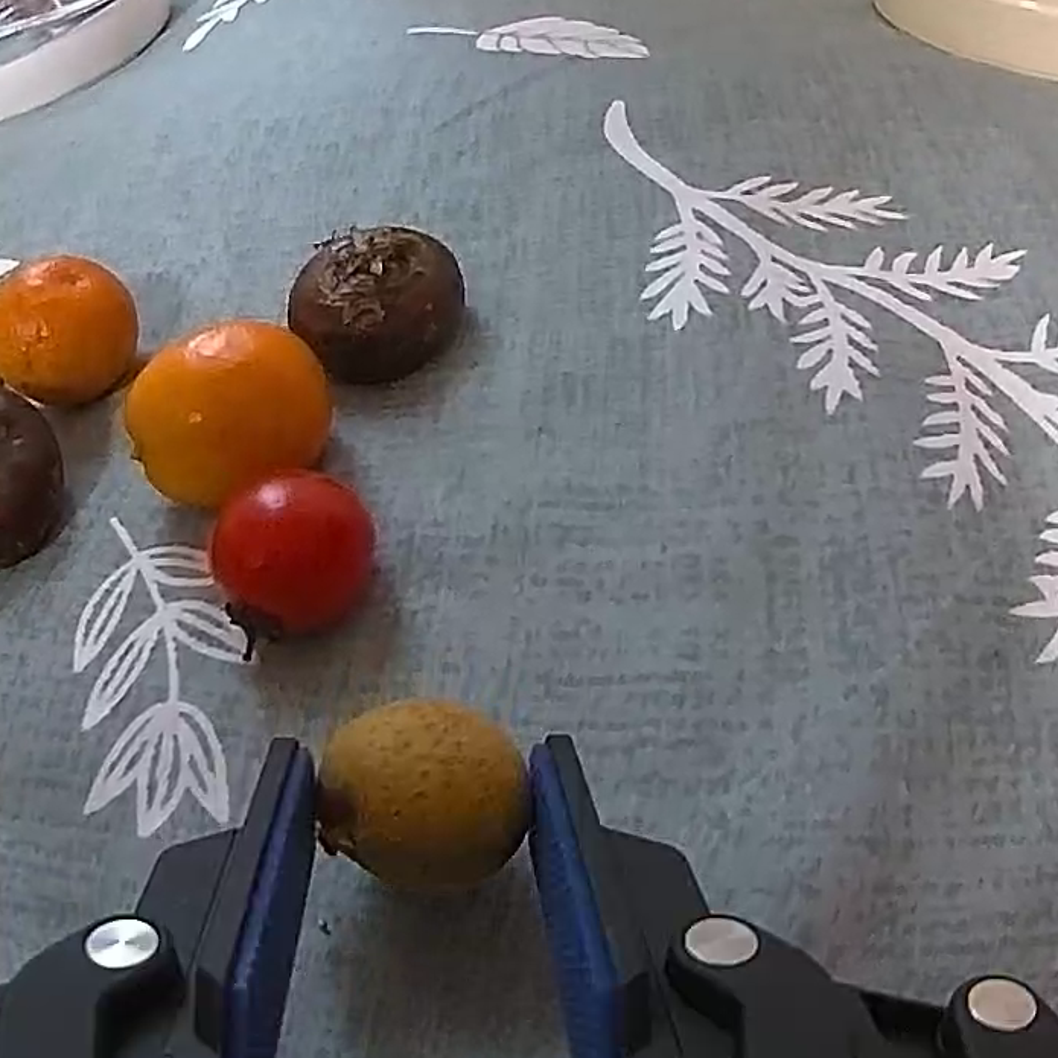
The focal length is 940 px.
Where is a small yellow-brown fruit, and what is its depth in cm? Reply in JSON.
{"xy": [425, 796], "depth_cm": 11.1}
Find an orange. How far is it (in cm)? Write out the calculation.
Position in the image: (230, 405)
Opposite edges: (134, 449), (324, 369)
Apparent span = √((324 - 134)² + (449 - 369)²) = 206 px
Physical span ≈ 4.1 cm
Distance = focal length · physical span / apparent span = 940 · 4.1 / 206 = 18.7 cm
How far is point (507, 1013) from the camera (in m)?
0.116
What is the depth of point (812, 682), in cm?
13.8
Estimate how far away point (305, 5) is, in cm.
40.9
